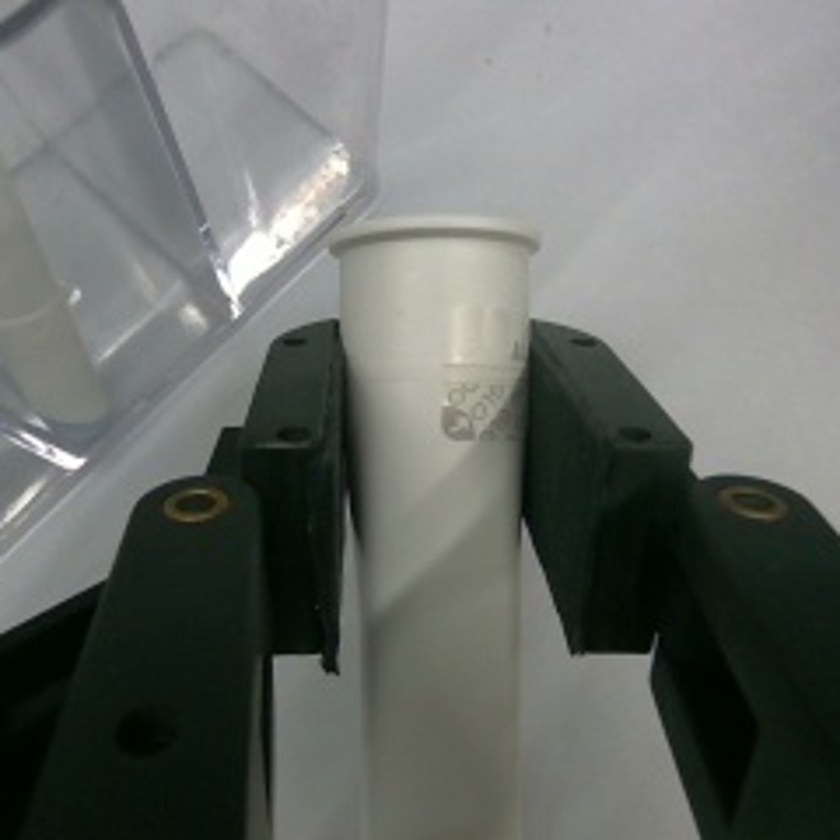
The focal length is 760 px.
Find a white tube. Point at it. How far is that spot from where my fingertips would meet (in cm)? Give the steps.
Where the fingertips would meet: at (415, 387), depth ≈ 10.8 cm
White tube: at (435, 456), depth ≈ 8.4 cm
Ahead = object depth − fingertip depth = 8.4 − 10.8 = -2.4 cm
Right of the fingertips ≈ 0.1 cm
Down from the fingertips ≈ 0.9 cm
Straight-line distance = √(ahead² + right² + down²) = √((-2.4)² + 0.1² + 0.9²) = 2.6 cm
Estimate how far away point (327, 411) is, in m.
0.081
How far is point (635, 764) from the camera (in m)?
0.133
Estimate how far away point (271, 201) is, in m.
0.159
